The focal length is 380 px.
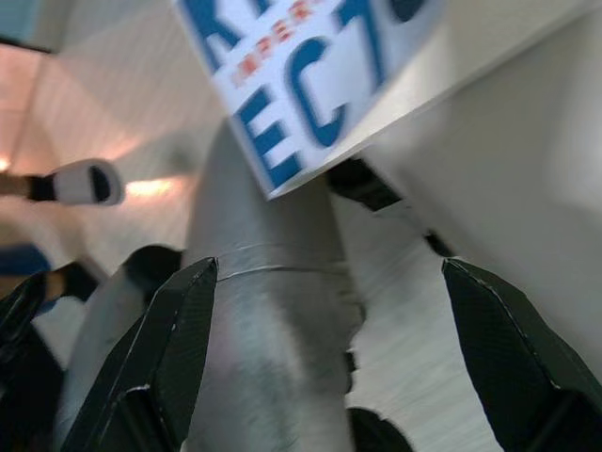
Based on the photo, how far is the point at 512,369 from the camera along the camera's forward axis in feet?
0.252

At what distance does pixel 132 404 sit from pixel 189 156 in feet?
2.556

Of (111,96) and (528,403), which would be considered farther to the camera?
(111,96)

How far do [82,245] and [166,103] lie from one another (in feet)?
1.527

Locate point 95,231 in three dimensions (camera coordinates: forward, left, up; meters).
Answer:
(0.960, 0.521, -0.027)

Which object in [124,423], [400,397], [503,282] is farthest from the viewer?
[400,397]

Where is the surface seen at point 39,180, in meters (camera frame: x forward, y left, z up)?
(0.877, 0.607, 0.093)

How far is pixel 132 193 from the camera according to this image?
0.885 m

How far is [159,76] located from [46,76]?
1.273 ft

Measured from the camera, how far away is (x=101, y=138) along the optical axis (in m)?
0.895

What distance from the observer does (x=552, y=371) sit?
0.067 meters

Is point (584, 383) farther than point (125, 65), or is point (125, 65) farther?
point (125, 65)

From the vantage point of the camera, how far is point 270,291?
0.596 ft

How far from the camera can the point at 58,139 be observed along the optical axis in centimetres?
96.1

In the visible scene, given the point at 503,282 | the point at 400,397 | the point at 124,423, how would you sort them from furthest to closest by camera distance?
the point at 400,397 > the point at 503,282 > the point at 124,423

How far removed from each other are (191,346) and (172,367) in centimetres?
1.1

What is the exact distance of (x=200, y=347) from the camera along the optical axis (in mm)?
94

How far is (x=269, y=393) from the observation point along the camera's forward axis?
0.514ft

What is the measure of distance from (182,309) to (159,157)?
2.687 feet

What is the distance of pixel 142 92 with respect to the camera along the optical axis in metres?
0.821

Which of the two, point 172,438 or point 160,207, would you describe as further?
point 160,207

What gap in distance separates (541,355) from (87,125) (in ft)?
3.408

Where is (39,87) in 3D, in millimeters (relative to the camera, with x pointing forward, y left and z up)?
(974, 670, 342)
